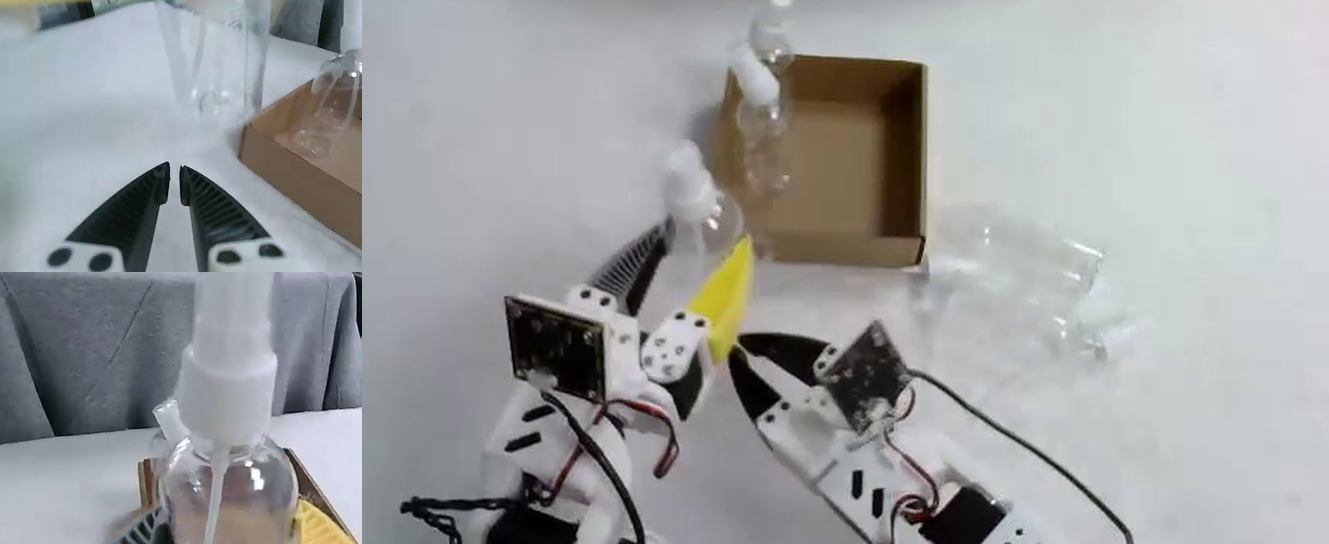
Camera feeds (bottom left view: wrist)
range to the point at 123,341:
47.4 centimetres
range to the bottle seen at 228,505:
10.1 centimetres
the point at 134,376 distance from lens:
49.7 centimetres
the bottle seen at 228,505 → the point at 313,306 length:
45.4 centimetres
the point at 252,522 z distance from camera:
10.2 centimetres
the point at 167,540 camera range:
11.0 centimetres
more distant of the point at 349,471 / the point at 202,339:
The point at 349,471
